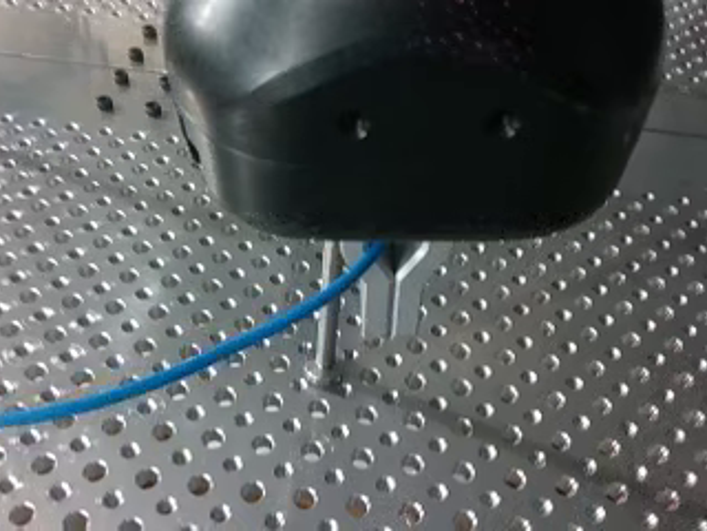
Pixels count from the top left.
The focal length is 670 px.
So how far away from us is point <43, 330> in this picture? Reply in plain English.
Looks like 29 centimeters.
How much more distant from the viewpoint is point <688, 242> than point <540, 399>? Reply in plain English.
My estimate is 8 centimeters.
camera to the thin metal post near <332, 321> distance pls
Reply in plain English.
The camera is 27 centimeters from the thin metal post near <332, 321>.
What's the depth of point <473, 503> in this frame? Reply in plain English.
Looks like 26 centimeters.
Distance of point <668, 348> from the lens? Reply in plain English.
It's roughly 32 centimeters from the lens.
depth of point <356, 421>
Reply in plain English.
I'd estimate 28 centimeters.
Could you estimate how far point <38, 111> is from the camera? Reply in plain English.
Its depth is about 41 centimeters.
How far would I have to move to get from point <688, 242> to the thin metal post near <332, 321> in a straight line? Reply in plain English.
The distance is about 22 centimeters.
